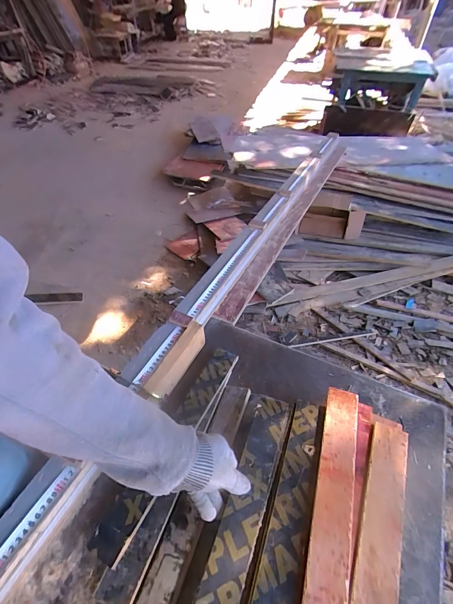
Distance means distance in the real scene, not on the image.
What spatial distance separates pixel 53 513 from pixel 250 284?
0.601 m

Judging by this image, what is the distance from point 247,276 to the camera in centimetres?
82.9

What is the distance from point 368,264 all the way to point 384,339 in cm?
48.0

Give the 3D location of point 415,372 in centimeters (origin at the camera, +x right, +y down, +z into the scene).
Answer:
(81.4, 30.4, 130.4)

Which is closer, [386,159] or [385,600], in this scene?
[385,600]

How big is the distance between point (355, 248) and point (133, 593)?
1812 millimetres

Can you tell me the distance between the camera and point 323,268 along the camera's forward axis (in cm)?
179.2

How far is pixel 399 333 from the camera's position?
4.741 feet

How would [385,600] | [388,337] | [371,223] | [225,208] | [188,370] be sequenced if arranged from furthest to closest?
[225,208] → [371,223] → [388,337] → [188,370] → [385,600]

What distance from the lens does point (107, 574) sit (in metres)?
0.410

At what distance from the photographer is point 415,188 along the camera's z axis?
1.862 m

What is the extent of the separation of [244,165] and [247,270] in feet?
4.195

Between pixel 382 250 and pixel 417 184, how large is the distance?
55.2 centimetres

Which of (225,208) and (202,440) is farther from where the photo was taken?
(225,208)

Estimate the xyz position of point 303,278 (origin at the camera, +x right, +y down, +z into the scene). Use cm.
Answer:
(45.3, -14.0, 178.7)

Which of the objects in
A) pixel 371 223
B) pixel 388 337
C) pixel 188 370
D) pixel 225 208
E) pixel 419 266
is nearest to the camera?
pixel 188 370

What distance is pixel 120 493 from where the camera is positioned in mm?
467

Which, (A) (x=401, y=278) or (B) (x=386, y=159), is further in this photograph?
(B) (x=386, y=159)

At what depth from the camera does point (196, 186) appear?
8.248 ft

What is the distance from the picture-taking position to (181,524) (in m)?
0.445

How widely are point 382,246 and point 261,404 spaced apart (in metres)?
1.596

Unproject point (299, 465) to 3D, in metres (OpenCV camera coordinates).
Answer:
(0.109, 0.244, 0.449)

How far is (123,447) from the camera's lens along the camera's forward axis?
0.320 meters
